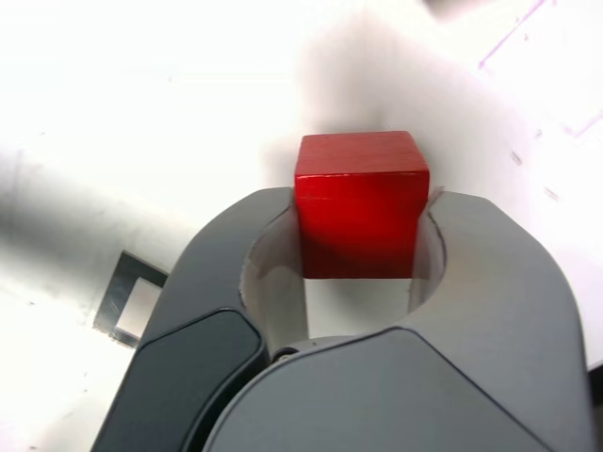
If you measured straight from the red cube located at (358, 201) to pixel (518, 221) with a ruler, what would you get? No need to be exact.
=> It comes to 6 inches.
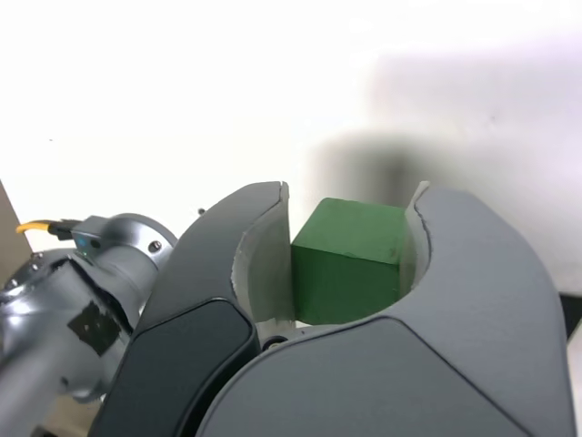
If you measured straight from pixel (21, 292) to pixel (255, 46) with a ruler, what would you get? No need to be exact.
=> It comes to 10 inches.
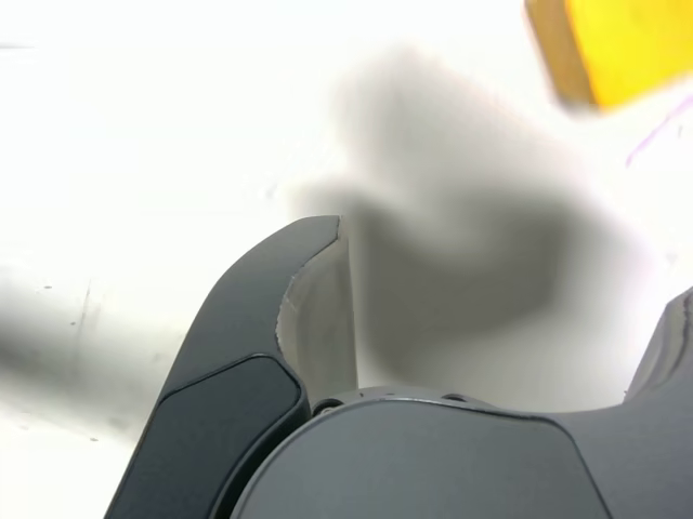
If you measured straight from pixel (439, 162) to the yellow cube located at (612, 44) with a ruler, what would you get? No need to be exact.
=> It comes to 3 inches.
